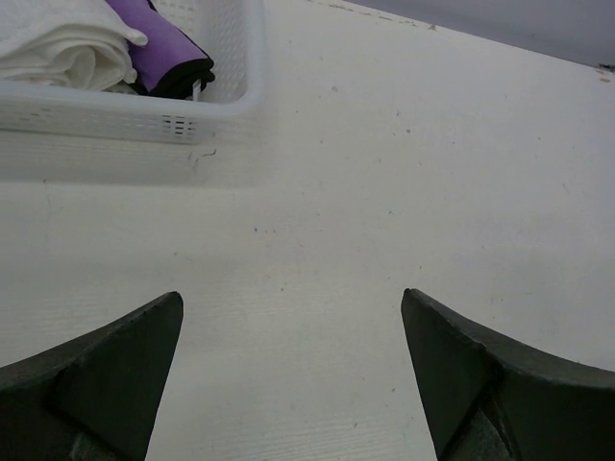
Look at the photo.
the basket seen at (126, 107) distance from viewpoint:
25.1 cm.
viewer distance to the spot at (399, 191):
44.2 cm.
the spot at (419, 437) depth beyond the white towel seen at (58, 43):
9.4 cm.
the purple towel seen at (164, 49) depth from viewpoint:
33.0 cm.
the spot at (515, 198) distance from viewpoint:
51.0 cm.
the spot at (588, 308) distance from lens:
49.0 cm.
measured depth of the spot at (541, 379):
6.4 cm.
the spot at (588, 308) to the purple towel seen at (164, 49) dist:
58.4 cm.
